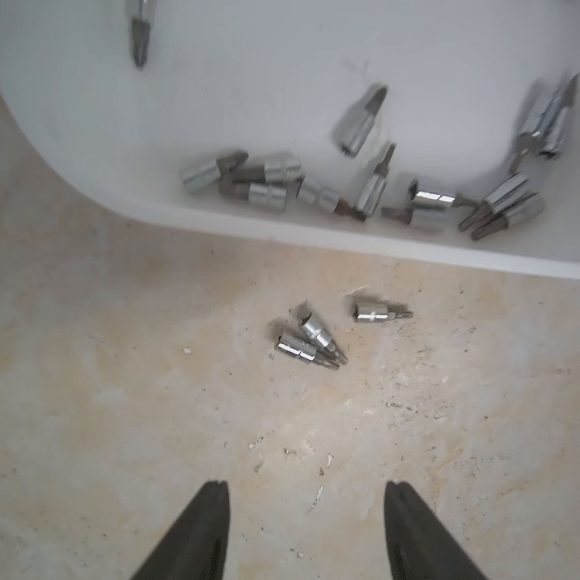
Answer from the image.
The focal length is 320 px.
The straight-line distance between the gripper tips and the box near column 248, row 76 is 6.3 inches.
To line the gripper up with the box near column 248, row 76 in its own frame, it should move 0.8 inches to the left and 4.2 inches up.
